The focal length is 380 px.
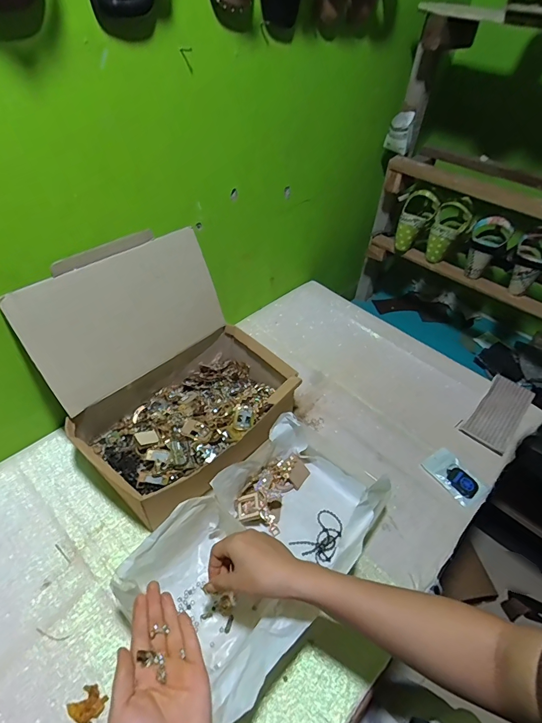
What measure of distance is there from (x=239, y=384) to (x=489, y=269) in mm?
760

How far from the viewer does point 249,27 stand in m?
0.543

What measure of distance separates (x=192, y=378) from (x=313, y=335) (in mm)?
303

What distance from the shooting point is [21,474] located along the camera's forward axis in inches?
23.88

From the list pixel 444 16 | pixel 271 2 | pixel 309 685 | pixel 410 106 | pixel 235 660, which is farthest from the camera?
pixel 410 106

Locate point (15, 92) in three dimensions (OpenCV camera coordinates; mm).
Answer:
(-265, -279, 397)

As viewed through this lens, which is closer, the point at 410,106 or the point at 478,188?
the point at 478,188

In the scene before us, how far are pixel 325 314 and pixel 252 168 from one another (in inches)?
14.55

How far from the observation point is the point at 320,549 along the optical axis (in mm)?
559

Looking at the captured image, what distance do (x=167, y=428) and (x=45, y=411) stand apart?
0.688 ft

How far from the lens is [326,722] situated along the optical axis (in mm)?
434

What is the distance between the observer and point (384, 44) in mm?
748

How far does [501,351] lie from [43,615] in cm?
110.6

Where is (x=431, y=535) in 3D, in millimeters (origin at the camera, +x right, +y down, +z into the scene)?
(245, 266, 584)

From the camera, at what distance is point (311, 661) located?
473 mm

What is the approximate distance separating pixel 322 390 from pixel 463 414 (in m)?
0.270

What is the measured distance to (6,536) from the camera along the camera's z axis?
1.794ft

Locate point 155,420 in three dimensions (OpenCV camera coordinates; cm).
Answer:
(-19.5, 10.0, 64.5)

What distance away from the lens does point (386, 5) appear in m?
0.695

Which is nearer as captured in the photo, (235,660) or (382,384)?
(235,660)

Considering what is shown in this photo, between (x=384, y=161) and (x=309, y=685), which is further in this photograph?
(x=384, y=161)

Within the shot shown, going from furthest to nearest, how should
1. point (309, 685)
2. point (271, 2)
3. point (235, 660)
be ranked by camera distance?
1. point (271, 2)
2. point (309, 685)
3. point (235, 660)

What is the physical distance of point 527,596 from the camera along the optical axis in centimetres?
113.7
